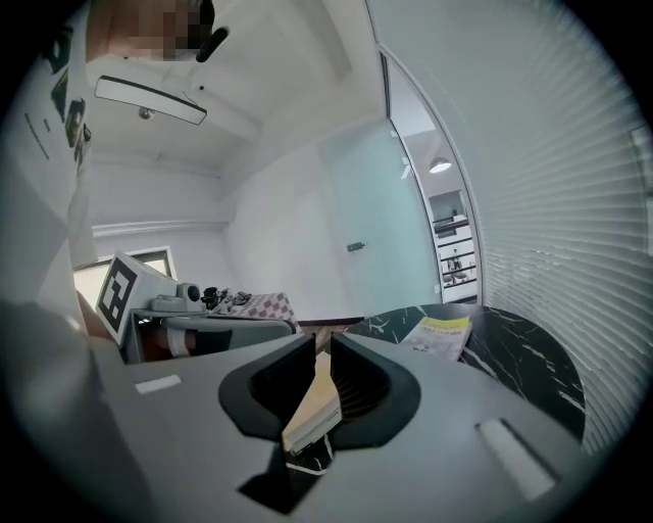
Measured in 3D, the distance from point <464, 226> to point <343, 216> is 150.9 cm.
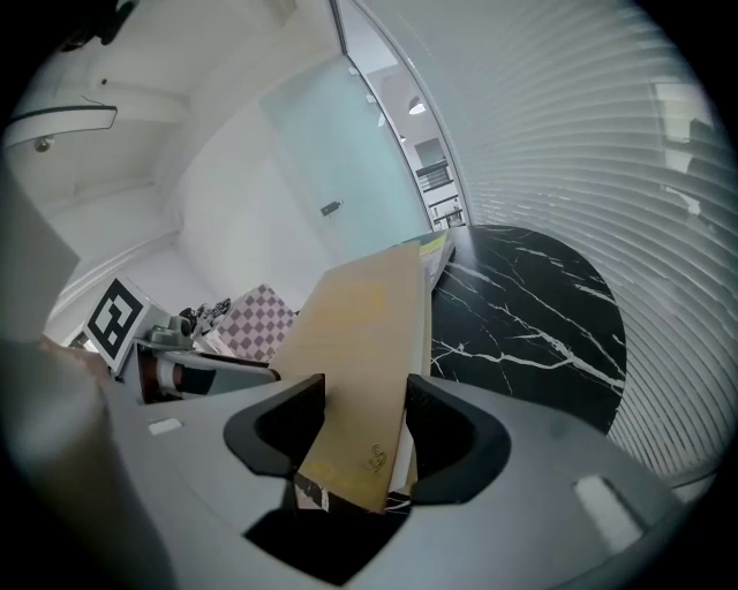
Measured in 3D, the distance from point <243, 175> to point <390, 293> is 215.5 cm.
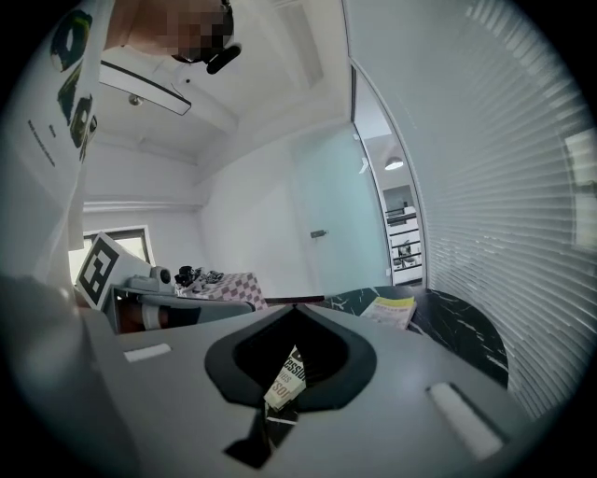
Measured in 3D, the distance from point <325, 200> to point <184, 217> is 257.1 cm.
